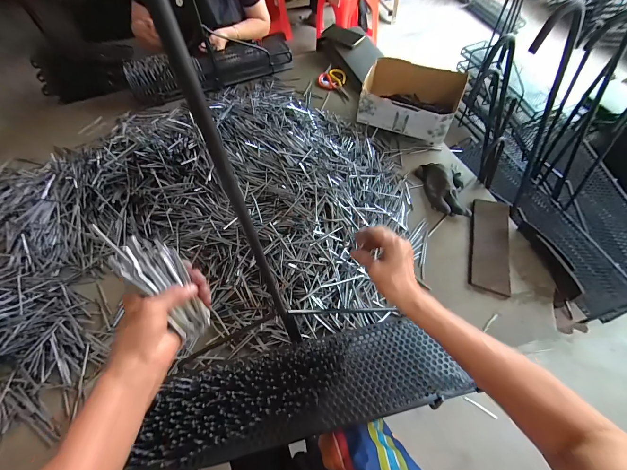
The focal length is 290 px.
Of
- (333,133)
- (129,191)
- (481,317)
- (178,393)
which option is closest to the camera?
(178,393)

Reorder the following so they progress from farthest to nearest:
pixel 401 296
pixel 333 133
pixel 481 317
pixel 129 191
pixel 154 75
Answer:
pixel 154 75, pixel 333 133, pixel 129 191, pixel 481 317, pixel 401 296

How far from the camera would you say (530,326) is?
1.959 feet

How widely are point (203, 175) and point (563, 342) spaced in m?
1.400

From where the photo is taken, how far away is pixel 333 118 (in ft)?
2.949

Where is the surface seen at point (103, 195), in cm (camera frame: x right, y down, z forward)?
(-54.7, -10.3, 74.6)

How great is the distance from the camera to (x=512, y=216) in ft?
2.398

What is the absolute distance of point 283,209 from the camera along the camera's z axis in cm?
71.2

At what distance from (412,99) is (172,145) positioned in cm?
73.6

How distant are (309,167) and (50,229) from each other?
697 mm

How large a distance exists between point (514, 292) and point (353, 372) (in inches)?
15.38

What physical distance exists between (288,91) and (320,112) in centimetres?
21.5

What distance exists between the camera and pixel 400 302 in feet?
1.266

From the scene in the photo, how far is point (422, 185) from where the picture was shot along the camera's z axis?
0.799 m

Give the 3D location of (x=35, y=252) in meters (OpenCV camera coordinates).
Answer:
(-0.705, 0.045, 0.726)

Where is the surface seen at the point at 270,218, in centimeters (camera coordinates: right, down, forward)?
(-10.5, -4.1, 70.1)

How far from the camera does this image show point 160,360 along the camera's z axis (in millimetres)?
321

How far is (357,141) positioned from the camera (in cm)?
82.1

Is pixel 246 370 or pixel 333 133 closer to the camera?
pixel 246 370

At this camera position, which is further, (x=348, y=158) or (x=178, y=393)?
(x=348, y=158)

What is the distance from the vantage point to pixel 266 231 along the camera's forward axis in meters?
0.679

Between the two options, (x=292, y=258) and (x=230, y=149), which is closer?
(x=292, y=258)

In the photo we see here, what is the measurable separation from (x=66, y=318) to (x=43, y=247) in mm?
231
